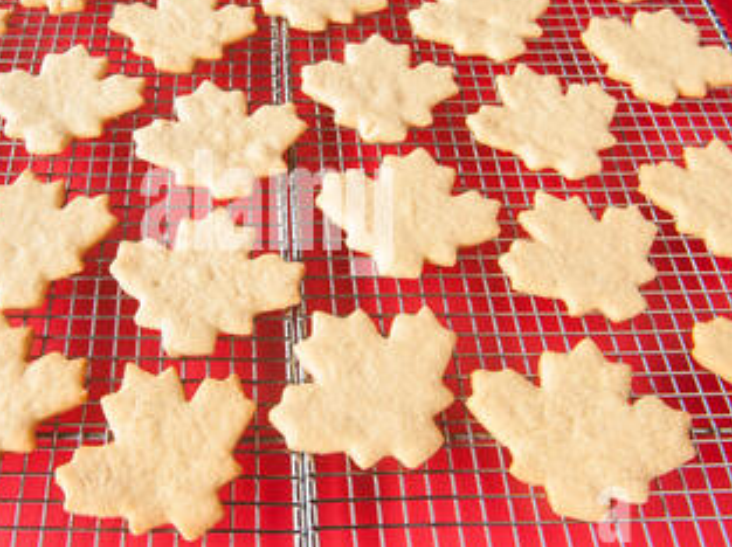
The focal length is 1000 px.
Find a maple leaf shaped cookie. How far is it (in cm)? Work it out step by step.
Location: (581, 431)
Opposite edges: (473, 389), (679, 466)
Apparent size = √((679 − 473)² + (466 − 389)²) = 220 px
Real size ≈ 7.2 cm
Distance from the camera = focal length × real size ÷ apparent size = 1000 × 7.2 ÷ 220 = 32.7 cm
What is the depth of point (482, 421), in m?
0.329
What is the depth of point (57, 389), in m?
0.332
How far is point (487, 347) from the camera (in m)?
0.362
